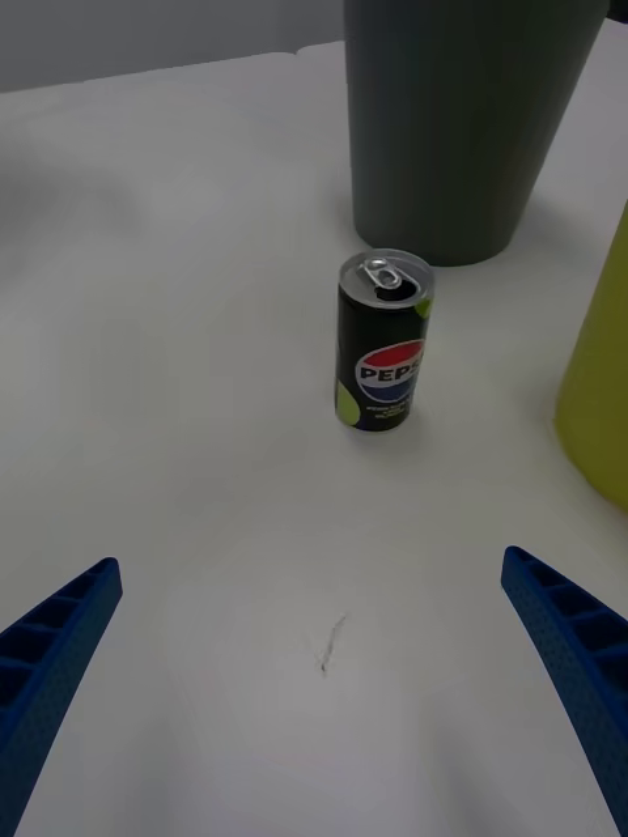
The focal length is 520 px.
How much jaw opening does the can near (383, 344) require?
The can near (383, 344): about 4.9 centimetres.
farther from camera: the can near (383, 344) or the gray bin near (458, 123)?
The gray bin is the farther one.
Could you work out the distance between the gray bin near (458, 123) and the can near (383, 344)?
That's roughly 20.0 centimetres.
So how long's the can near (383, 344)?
About 11.1 centimetres.
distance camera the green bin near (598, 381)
Somewhere near 27.9 centimetres.
